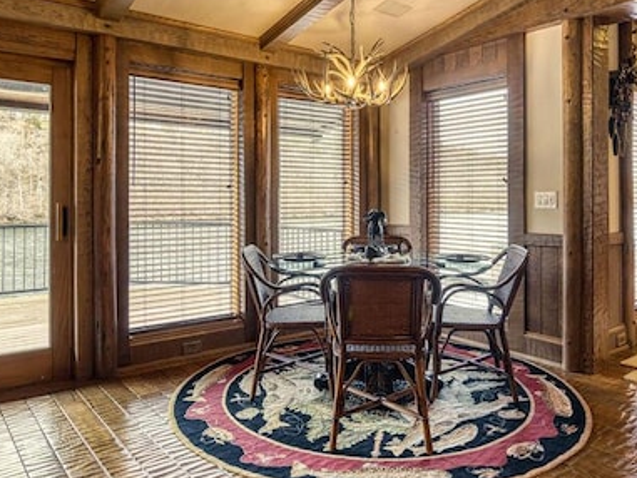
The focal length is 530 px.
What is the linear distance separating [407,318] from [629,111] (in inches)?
106

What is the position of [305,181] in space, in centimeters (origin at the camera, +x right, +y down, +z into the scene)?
(-11, -53, 473)

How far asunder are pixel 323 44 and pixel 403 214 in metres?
1.72

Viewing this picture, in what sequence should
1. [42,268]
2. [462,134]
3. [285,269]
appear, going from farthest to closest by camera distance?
[462,134], [42,268], [285,269]

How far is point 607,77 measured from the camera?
371 cm

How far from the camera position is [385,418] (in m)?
2.97

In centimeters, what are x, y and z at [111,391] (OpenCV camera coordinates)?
(-133, 97, 358)

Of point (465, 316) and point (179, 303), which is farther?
point (179, 303)

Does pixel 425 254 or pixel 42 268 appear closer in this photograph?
pixel 42 268

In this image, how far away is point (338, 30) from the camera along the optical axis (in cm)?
436

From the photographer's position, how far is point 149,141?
394 cm

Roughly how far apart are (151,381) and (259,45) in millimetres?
2688

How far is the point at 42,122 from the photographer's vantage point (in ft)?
11.8

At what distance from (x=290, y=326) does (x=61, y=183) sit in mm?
1867

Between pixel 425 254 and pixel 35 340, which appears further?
pixel 425 254

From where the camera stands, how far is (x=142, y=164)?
3.93 metres

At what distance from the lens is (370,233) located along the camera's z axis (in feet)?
11.7

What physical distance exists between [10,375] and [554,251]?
3.80 m

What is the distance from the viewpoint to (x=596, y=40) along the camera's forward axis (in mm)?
3555

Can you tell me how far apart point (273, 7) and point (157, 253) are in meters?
2.04

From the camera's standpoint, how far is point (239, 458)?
261 centimetres

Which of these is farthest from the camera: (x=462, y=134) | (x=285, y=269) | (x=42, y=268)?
(x=462, y=134)

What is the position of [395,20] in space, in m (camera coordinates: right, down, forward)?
(0.64, -1.83, 4.24)
